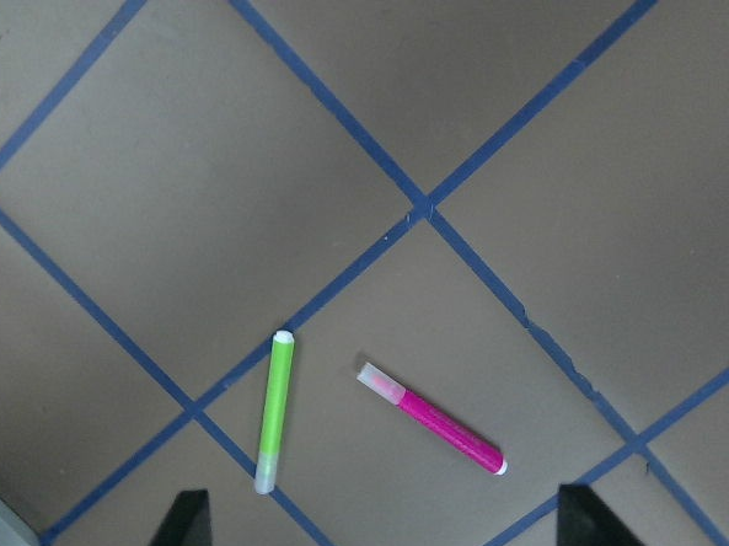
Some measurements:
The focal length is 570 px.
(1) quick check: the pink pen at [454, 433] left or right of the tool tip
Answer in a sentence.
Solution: Compared with the jaws, the pink pen at [454, 433] is off to the right.
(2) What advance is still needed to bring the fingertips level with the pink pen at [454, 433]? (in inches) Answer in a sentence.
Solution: The axial distance from the jaws to the pink pen at [454, 433] is 10.0 in.
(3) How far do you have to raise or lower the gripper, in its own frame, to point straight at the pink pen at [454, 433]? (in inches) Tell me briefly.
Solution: Go 2.8 in down.
